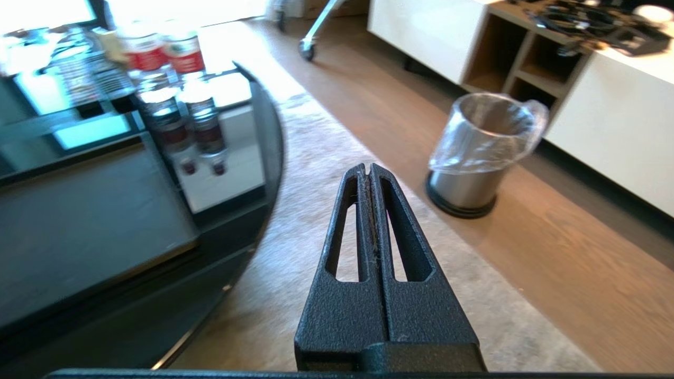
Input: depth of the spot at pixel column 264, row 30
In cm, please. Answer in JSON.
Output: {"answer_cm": 185.7}
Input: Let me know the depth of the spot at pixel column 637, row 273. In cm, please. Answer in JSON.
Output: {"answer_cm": 93.8}
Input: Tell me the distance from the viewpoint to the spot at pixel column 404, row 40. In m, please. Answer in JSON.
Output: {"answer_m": 1.531}
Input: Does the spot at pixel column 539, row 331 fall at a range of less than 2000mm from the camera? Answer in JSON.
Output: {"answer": true}
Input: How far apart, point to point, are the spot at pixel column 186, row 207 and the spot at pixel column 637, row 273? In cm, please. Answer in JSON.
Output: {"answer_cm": 114.5}
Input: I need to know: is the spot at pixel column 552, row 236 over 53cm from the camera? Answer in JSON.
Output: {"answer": true}
